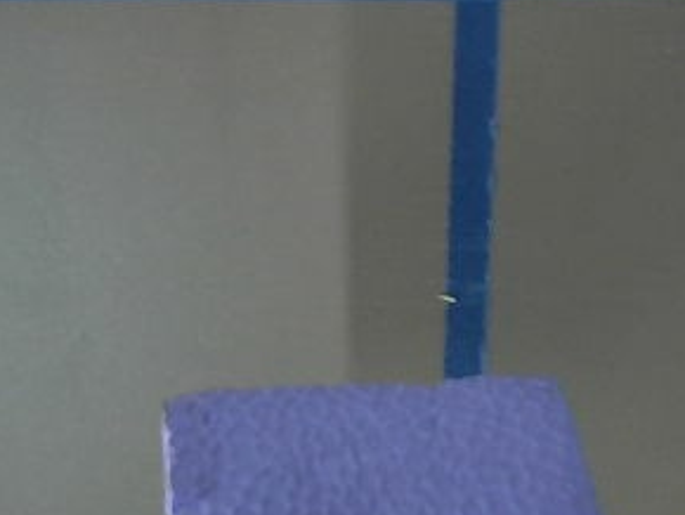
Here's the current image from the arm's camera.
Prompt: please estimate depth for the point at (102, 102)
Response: 9.3 in

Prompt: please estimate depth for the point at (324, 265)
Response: 9.9 in

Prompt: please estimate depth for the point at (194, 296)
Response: 9.8 in

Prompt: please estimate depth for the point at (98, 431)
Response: 10.1 in

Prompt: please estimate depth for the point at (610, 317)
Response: 10.2 in

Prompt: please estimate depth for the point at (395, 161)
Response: 9.7 in

